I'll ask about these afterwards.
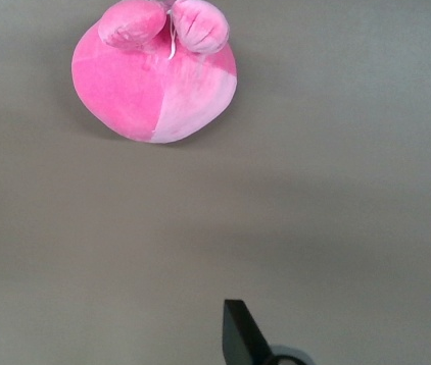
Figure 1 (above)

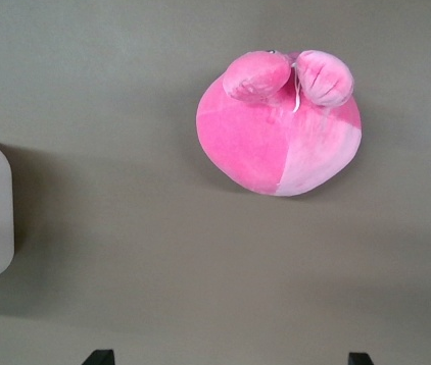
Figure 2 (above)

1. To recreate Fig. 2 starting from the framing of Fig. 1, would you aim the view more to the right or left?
left
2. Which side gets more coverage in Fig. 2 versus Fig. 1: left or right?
left
